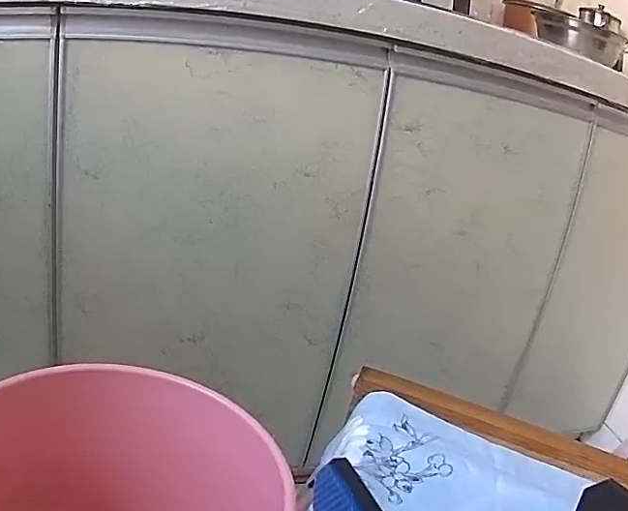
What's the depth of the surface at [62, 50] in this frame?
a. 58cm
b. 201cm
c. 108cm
a
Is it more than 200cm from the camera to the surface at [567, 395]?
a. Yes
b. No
b
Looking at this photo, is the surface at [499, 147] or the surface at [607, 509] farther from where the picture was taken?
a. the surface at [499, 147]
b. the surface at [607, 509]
a
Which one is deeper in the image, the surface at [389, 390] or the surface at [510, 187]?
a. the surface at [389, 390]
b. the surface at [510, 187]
b
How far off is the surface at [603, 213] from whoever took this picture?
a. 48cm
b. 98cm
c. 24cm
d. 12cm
b
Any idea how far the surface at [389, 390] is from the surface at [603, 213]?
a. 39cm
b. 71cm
b
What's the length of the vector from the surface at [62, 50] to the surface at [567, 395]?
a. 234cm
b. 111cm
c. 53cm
b
